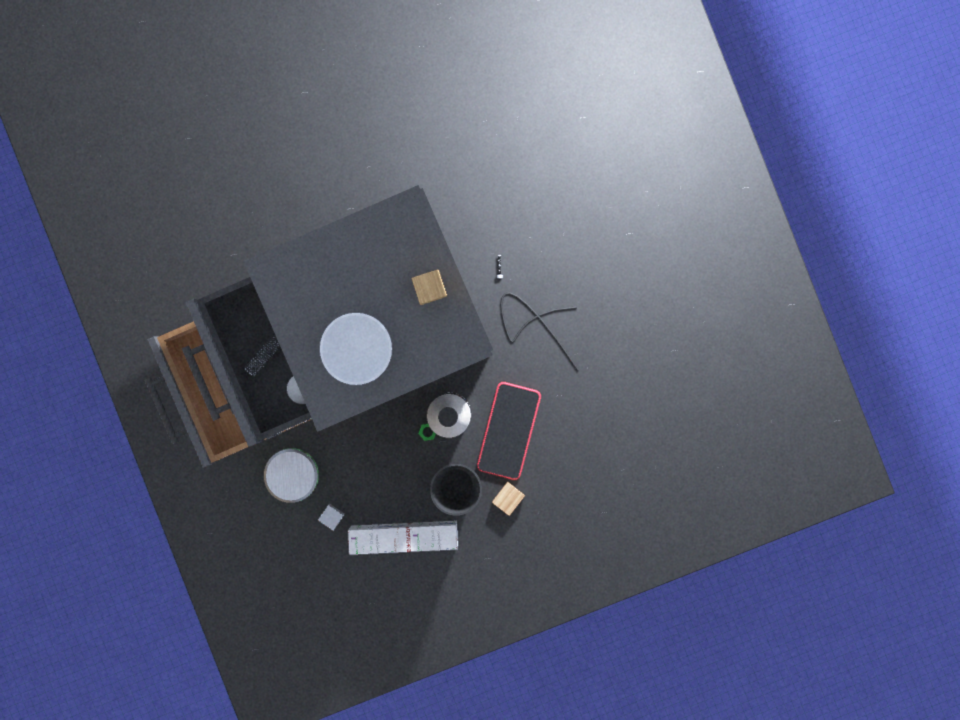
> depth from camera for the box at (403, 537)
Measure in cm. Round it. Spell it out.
three hundred twenty-one centimetres
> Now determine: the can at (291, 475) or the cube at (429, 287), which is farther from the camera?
the can
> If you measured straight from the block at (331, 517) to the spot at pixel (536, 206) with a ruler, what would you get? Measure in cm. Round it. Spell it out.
fifty-nine centimetres
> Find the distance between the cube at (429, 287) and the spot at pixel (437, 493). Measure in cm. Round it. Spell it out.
sixty-five centimetres
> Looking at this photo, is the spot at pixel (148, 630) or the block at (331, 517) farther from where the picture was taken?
the spot at pixel (148, 630)
